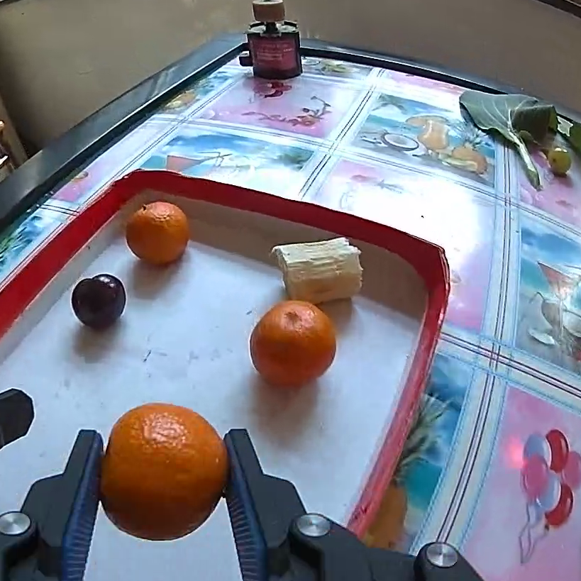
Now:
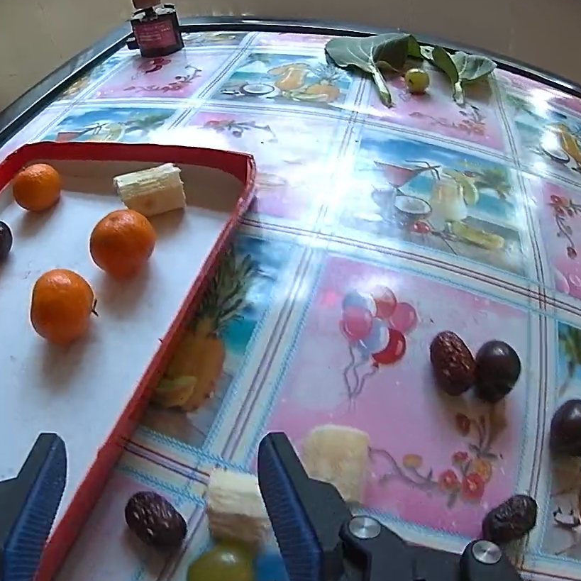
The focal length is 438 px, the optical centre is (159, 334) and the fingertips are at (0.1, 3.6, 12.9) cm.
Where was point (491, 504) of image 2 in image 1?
out of view
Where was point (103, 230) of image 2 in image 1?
[279, 330]
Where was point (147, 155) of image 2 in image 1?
[305, 217]
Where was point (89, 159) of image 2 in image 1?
[222, 204]
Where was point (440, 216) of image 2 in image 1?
out of view
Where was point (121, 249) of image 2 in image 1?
[298, 358]
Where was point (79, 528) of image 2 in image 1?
out of view
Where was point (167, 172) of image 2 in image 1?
[343, 251]
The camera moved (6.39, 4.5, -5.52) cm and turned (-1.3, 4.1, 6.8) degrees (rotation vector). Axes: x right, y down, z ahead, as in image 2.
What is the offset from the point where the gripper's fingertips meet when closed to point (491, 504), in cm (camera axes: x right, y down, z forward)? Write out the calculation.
Same point in image 1: out of view, so can't triangulate
Depth by eye: about 13.5 cm
Right of the camera: about 14.1 cm
Down from the camera: about 7.2 cm
Offset = (right, down, depth) - fingertips = (14.1, 7.2, 13.5) - (0.1, 3.6, 12.9) = (14.0, 3.6, 0.6) cm
Is that point where the fingertips would close? no
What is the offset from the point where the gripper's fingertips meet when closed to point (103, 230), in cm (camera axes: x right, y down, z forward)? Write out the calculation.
Same point in image 1: (279, 330)
Lens distortion: small
Without the rotation = (279, 330) rotated by (1.3, -4.1, -6.8) degrees = (244, 308)
Disparity in x = 244 - 103 = 141 px
Pixels from centre = 244 - 159 = 85 px
Depth = (focal length * move right - pixels from centre * move ahead) / disparity = (438 * 6.39 - 85 * (-5.52)) / 141 = (2798.82 - (-469.2)) / 141 = 3268.02 / 141 = 23.2 cm
Right of the camera: about -3.0 cm
Down from the camera: about -5.7 cm
Offset = (right, down, depth) - fingertips = (-3.0, -5.7, 23.2) - (0.1, 3.6, 12.9) = (-3.1, -9.3, 10.3) cm
Is that point where the fingertips would close? no
